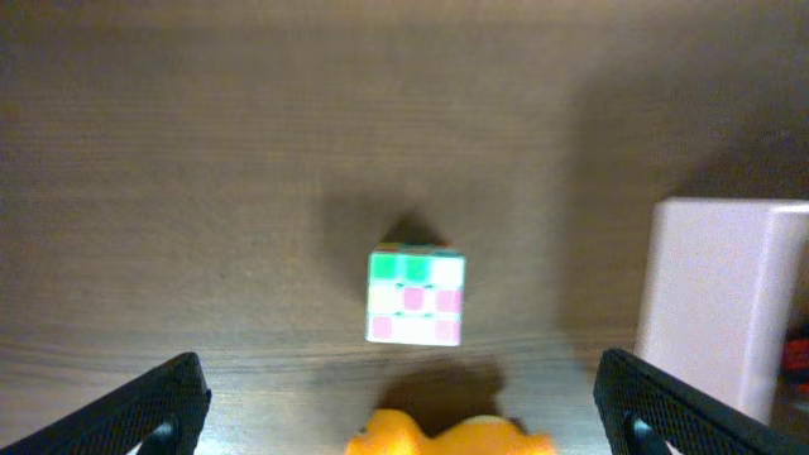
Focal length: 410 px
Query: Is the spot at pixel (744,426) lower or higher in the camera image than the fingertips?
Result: lower
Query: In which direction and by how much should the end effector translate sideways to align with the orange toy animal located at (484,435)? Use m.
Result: right by 0.053
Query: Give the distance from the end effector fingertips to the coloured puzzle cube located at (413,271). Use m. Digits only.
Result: 0.154
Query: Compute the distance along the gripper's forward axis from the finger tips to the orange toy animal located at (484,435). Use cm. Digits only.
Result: 11.3
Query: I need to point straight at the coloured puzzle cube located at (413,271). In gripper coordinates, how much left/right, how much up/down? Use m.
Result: right by 0.005 and down by 0.060
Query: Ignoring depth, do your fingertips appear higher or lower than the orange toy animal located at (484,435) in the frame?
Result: higher
